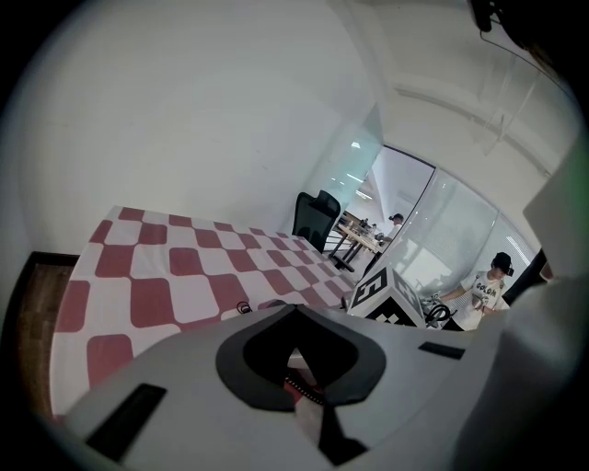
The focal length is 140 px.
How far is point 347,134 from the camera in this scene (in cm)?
125.5

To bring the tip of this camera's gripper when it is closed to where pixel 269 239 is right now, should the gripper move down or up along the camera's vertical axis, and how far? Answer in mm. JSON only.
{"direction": "up", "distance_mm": 39}

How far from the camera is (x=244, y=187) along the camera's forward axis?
0.99 metres

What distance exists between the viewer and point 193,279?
0.22 meters

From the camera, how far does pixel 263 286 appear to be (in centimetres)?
31.0

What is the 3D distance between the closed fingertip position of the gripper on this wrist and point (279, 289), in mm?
237

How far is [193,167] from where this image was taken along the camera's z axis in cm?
68.5

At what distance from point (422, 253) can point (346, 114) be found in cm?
196.6

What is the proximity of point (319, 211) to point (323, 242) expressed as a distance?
352mm

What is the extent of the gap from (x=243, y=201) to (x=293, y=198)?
520mm

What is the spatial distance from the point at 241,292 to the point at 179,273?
125 millimetres

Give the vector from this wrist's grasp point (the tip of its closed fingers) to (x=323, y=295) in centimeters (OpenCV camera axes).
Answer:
(7.8, 12.7, 28.6)

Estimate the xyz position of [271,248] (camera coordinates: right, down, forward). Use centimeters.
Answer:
(-8.5, 4.5, 48.6)

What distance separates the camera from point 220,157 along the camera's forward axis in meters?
0.76

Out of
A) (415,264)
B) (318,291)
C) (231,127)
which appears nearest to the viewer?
(318,291)

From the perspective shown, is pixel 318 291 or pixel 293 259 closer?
pixel 318 291

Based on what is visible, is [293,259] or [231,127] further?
[231,127]

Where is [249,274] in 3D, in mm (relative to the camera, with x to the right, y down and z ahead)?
(-109, 93, 320)

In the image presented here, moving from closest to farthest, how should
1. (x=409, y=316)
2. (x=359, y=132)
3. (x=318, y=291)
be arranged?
(x=409, y=316) → (x=318, y=291) → (x=359, y=132)

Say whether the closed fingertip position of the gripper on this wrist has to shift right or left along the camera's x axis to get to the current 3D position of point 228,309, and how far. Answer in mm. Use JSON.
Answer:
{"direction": "left", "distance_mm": 124}

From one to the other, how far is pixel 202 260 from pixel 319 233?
1.20 meters

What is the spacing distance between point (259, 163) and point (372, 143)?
1608mm

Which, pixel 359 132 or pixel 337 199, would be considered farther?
pixel 337 199

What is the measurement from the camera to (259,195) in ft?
3.69

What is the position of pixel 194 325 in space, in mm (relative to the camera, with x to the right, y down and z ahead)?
(-147, 131, 157)

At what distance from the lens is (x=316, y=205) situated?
1.21m

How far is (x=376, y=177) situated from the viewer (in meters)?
2.57
